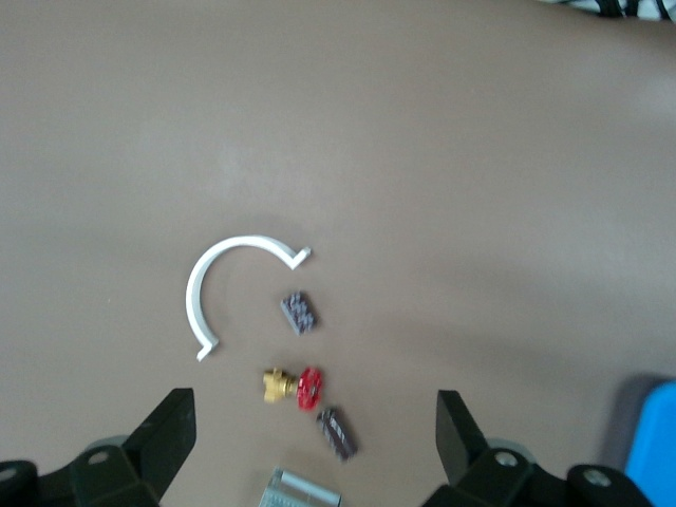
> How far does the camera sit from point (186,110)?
Approximately 524 millimetres.
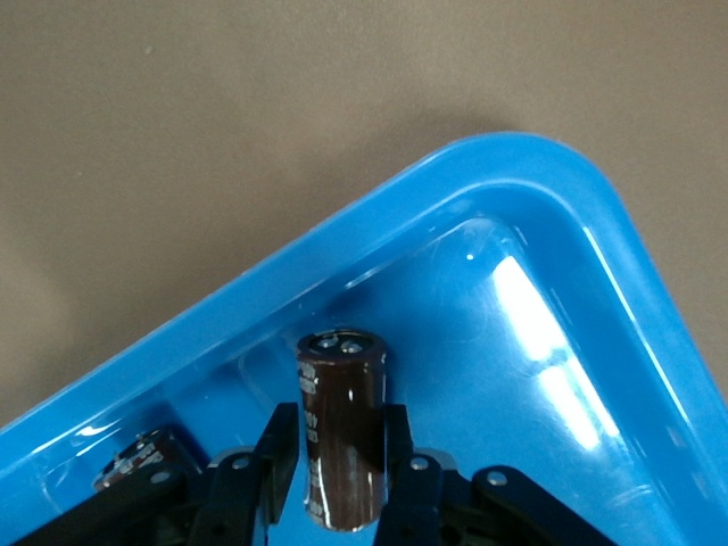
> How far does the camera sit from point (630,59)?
Approximately 135 millimetres.
